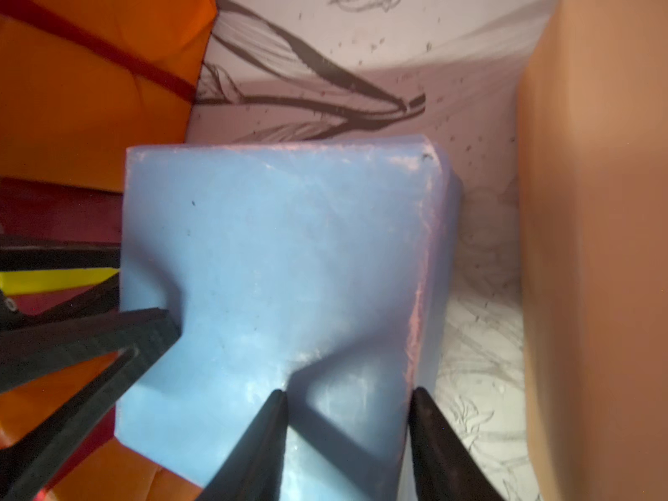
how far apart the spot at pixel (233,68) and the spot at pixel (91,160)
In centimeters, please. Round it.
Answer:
10 centimeters.
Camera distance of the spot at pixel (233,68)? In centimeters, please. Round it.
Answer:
19 centimeters.
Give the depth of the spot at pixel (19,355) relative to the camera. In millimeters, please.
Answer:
82 millimeters.
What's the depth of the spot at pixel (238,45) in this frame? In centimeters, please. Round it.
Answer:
19 centimeters.
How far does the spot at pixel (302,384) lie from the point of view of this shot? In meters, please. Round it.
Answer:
0.09 meters.
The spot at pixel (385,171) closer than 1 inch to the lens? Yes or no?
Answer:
No.
